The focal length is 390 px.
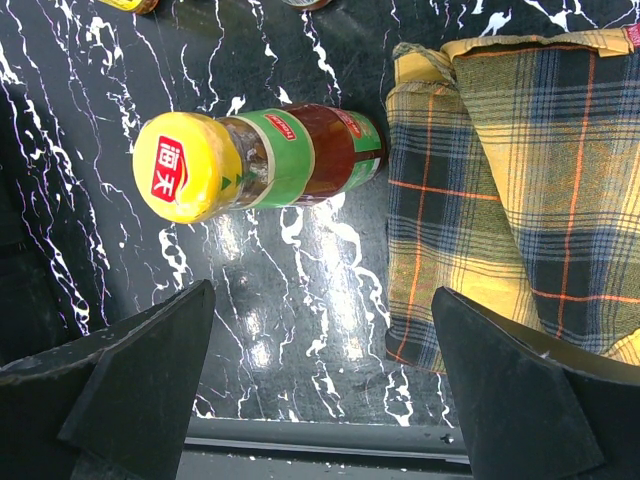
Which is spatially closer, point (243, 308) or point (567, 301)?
point (567, 301)

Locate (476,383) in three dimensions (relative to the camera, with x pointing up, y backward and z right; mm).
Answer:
(-38, -107, 42)

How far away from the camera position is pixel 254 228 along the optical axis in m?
0.332

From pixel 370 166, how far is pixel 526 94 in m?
0.091

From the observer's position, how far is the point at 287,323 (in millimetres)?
344

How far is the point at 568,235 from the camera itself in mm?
211

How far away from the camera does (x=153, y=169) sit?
11.6cm

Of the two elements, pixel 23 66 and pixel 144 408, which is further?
pixel 23 66

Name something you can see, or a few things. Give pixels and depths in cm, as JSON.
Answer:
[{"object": "yellow-capped bottle", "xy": [255, 161], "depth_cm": 12.8}, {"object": "yellow plaid cloth", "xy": [520, 180], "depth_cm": 21.0}]

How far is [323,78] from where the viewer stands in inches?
11.03

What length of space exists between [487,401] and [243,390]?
324 millimetres

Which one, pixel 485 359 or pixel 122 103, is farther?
pixel 122 103

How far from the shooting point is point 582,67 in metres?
0.190

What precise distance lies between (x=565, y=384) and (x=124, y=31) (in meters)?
0.391

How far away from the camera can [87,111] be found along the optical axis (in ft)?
1.188

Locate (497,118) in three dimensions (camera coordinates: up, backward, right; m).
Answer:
(0.067, -0.207, 0.092)

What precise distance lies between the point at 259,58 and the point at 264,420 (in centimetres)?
32.6

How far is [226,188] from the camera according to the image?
115 mm
